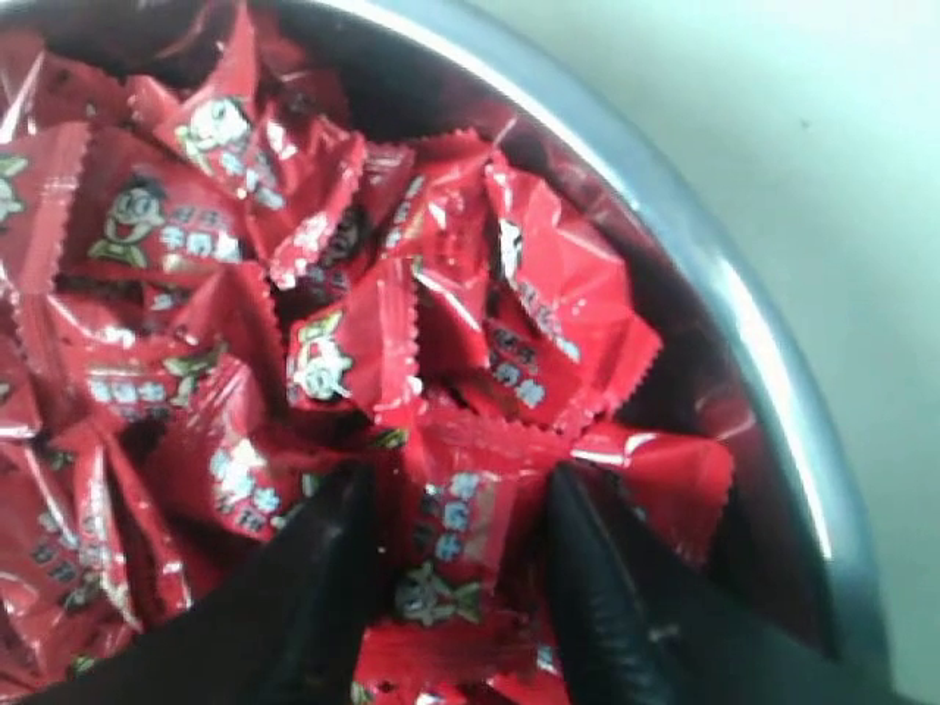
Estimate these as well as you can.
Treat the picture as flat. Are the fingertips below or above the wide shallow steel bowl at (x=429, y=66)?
below
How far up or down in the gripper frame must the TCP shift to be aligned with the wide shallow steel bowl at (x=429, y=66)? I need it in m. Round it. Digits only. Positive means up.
0.07
